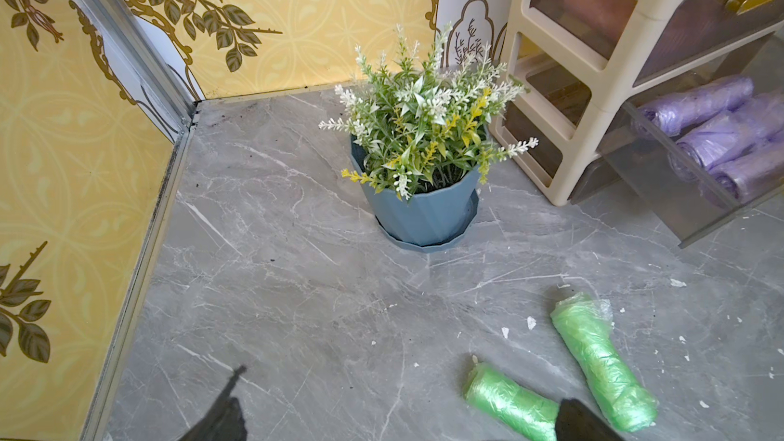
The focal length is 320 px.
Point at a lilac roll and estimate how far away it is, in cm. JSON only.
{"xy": [721, 139], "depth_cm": 28.8}
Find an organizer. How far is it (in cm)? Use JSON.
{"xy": [621, 22], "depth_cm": 25.7}
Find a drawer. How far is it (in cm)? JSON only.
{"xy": [692, 203], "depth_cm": 26.2}
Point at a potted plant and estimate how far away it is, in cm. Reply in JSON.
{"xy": [425, 151], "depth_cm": 25.1}
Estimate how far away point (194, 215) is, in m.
0.448
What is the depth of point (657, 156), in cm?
27.4
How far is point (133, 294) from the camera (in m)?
0.410
